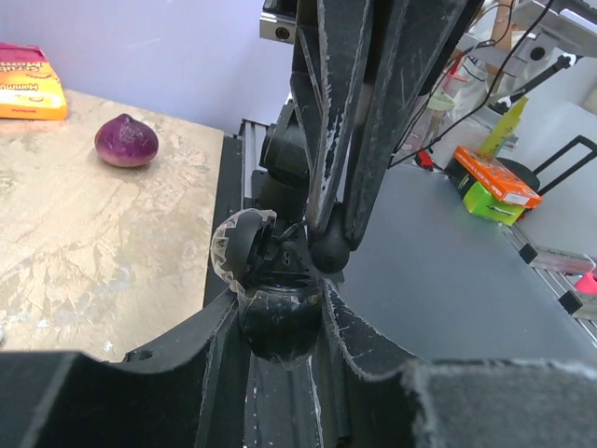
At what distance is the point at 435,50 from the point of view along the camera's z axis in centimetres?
9.9

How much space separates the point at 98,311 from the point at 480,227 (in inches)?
25.76

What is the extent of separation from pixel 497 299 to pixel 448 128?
439 mm

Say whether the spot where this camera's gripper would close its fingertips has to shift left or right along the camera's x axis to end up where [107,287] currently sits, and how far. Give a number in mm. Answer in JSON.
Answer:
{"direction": "left", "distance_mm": 174}

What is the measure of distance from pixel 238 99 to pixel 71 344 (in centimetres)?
52.3

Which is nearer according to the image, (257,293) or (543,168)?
(257,293)

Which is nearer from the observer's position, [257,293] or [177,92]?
[257,293]

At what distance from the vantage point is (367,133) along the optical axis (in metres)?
0.107

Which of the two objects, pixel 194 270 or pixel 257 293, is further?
pixel 194 270

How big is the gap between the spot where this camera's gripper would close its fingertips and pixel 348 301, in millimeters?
283

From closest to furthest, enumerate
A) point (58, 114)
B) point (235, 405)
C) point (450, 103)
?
point (235, 405) < point (58, 114) < point (450, 103)

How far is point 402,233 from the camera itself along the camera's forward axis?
0.578 m

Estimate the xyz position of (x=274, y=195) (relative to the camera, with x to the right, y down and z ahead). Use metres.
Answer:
(-0.037, -0.039, 0.458)

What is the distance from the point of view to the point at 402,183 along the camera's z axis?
0.735m

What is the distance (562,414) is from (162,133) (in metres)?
0.629

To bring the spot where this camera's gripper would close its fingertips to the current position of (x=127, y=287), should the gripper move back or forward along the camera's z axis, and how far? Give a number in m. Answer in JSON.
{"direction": "forward", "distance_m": 0.193}

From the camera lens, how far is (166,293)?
0.351m

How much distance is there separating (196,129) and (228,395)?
0.615 m

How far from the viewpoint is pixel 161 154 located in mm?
537

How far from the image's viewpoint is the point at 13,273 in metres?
0.312

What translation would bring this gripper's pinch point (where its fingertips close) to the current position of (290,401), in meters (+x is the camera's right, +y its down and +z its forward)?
(-0.004, 0.122, 0.156)

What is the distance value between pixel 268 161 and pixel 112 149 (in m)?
0.202

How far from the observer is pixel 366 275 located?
1.525 ft

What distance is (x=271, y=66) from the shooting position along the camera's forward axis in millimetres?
655

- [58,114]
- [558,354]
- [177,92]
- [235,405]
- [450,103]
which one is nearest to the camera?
[235,405]

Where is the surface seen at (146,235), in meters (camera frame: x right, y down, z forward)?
(-0.174, 0.010, 0.401)

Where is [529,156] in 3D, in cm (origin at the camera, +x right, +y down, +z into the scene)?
(131.0, -41.1, 209.8)
